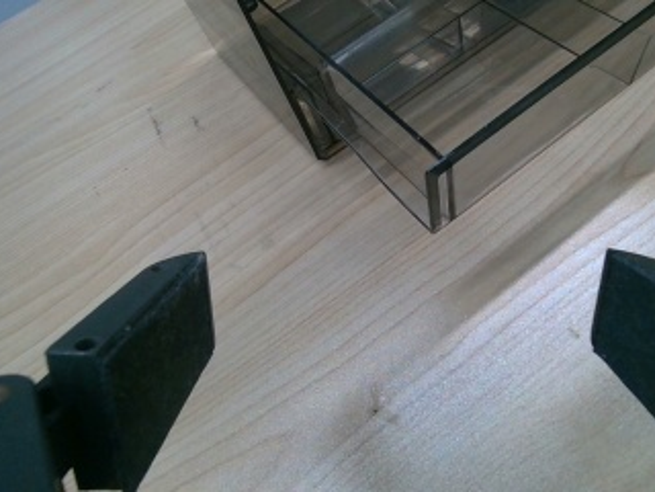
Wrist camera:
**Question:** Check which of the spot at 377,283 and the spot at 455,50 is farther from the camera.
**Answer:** the spot at 455,50

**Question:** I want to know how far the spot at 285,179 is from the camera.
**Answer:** 20.0 cm

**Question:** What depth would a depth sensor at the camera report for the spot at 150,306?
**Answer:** 7.5 cm

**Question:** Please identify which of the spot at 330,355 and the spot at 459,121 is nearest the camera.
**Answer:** the spot at 330,355

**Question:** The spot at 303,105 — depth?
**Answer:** 17.0 cm

